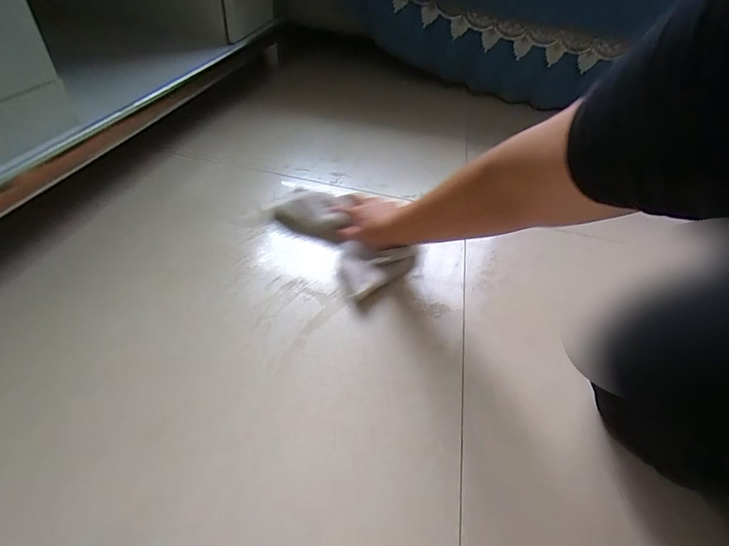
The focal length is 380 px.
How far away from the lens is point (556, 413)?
0.440 m

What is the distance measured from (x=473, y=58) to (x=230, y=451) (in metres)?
1.188

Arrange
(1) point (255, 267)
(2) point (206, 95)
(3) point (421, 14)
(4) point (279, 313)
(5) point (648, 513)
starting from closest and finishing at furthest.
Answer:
(5) point (648, 513), (4) point (279, 313), (1) point (255, 267), (2) point (206, 95), (3) point (421, 14)

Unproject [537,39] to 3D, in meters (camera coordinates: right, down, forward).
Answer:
(0.471, -0.636, 1.045)

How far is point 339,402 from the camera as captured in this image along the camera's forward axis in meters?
0.414

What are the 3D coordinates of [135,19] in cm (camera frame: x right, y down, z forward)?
(-55.9, -61.9, 93.4)

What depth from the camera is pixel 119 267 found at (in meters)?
0.656

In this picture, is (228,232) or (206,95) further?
(206,95)

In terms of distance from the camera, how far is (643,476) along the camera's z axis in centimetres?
38.7

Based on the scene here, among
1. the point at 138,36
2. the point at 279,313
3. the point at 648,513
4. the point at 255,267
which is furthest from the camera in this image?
the point at 138,36

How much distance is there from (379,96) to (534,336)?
1.030 metres

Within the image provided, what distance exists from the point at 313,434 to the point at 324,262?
0.248 meters

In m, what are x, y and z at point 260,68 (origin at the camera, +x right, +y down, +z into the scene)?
(-0.283, -0.556, 1.040)

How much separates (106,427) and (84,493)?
6.0cm

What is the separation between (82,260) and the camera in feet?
2.022

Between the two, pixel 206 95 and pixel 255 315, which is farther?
pixel 206 95

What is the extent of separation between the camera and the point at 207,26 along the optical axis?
96.3cm

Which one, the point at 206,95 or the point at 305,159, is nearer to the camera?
the point at 206,95

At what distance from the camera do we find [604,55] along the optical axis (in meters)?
1.016

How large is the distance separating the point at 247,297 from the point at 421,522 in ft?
1.076

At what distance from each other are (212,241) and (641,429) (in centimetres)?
59.4

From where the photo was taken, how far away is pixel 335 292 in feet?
1.718

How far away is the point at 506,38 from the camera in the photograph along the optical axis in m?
1.071
